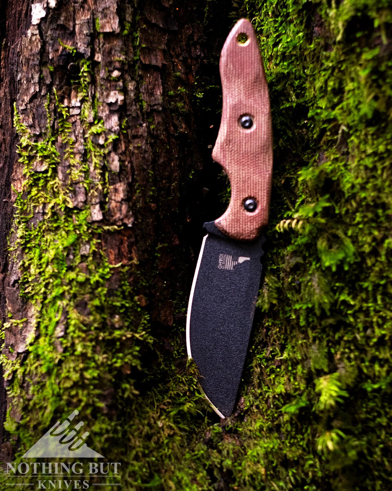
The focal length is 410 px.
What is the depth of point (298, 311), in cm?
18.5
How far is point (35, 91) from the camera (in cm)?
19.2
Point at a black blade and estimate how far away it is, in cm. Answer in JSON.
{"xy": [222, 313], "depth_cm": 19.3}
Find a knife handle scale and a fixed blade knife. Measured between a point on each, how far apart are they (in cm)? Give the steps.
Knife handle scale: pixel (245, 140), depth ~ 19.2 cm
Fixed blade knife: pixel (233, 228), depth ~ 19.3 cm
Difference in the image plane ~ 4.1 cm
Depth difference = 19.3 - 19.2 = 0.1 cm
Total distance = sqrt(difference in the image plane**2 + depth difference**2) = sqrt(4.1**2 + 0.1**2) = 4.1 cm
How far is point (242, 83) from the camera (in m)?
0.191
